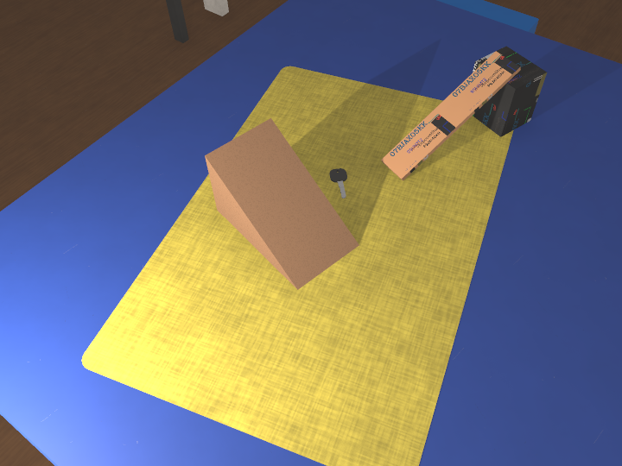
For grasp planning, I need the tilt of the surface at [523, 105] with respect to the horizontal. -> 90°.
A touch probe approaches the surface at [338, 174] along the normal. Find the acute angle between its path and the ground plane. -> 90°.
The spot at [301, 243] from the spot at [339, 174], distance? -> 155 mm.
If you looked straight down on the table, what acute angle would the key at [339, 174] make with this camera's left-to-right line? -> 83°.
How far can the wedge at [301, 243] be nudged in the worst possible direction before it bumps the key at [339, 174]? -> 40 mm.
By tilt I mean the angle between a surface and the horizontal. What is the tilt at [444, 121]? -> 27°.
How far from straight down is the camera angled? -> 38°.
